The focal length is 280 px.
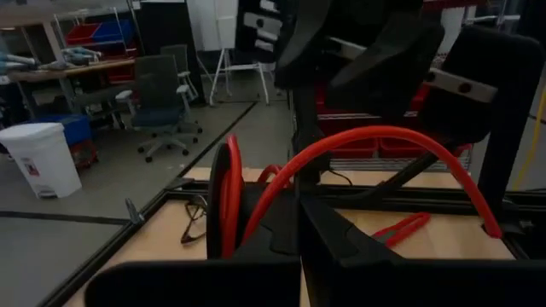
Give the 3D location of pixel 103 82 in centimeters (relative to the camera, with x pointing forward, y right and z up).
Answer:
(360.6, -225.4, 97.0)

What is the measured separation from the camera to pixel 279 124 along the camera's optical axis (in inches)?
147.31

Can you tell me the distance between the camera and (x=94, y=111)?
358.1 cm

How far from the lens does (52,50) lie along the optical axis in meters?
4.75

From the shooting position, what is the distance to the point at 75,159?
2.77m

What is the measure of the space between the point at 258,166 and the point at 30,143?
1830 mm

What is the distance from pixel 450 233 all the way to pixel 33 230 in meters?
2.56

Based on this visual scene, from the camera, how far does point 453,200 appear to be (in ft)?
1.92

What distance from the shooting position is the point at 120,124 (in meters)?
3.97

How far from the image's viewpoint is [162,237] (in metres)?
0.58

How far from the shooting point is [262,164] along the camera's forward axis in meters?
2.64

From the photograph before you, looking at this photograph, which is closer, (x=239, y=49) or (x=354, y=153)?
(x=239, y=49)

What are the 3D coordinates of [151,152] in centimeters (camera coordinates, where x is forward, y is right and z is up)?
(304.0, -136.2, 4.1)

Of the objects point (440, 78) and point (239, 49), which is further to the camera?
point (239, 49)

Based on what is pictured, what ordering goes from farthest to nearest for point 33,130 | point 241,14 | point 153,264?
point 33,130, point 241,14, point 153,264

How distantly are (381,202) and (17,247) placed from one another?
2337mm

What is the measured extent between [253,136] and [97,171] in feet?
5.63

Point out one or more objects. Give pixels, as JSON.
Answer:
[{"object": "wire", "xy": [227, 198]}]
